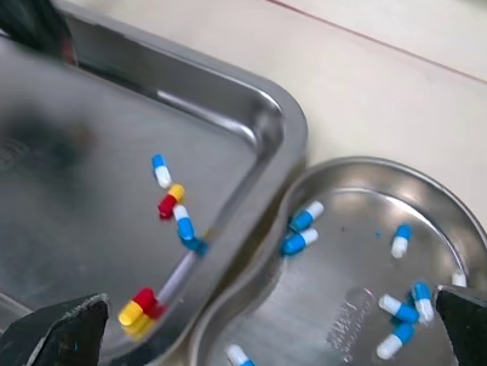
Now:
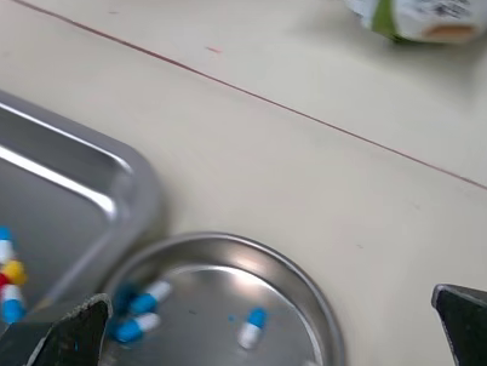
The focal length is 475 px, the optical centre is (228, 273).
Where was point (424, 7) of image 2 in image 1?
out of view
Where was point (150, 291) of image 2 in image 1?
[308, 210]
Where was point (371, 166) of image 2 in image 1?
[479, 102]
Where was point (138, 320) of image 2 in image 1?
[303, 234]
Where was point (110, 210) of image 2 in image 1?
[256, 140]
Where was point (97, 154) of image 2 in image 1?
[243, 89]
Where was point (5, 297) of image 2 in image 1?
[177, 216]
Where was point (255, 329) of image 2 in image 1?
[403, 241]
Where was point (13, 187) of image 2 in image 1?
[154, 121]
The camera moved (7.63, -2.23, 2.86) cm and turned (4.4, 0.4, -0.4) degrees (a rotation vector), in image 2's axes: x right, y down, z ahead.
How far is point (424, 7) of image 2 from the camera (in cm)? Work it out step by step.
Same point in image 1: out of view, so can't triangulate
Depth ≈ 30.3 cm
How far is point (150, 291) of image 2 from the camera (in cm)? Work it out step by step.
Same point in image 1: (308, 210)
Lens distortion: small
Without the rotation = (308, 210) rotated by (-4.4, -0.4, 0.4) degrees = (304, 247)
Parallax in x = 304 - 150 = 154 px
Pixels from centre = 304 - 228 = 76 px
Depth = (focal length · move right - pixels from centre · move ahead) / parallax = (475 · 7.63 - 76 · 2.86) / 154 = (3624.25 - 217.36) / 154 = 3406.89 / 154 = 22.1 cm
